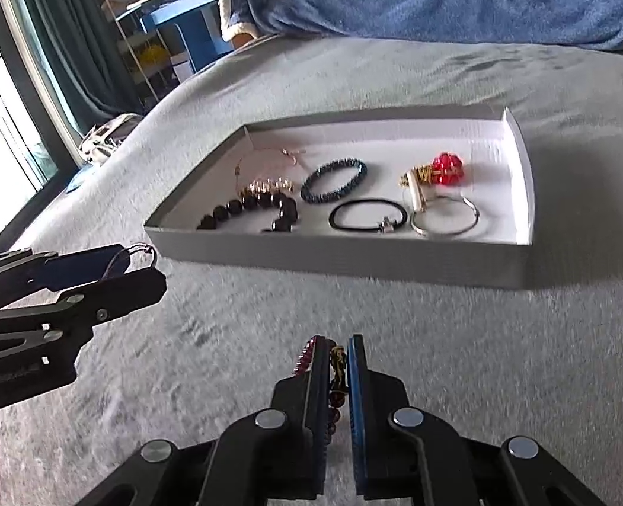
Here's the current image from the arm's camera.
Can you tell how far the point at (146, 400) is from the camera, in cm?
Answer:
It's roughly 20.6cm from the lens.
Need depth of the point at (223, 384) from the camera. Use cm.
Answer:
Its depth is about 20.1cm.
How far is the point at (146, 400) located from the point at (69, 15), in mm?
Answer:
The distance is about 2140mm.
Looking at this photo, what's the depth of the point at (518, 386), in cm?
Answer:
It's 15.1cm away.
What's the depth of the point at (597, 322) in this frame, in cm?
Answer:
About 15.7cm from the camera.
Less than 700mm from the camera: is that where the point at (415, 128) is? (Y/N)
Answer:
Y
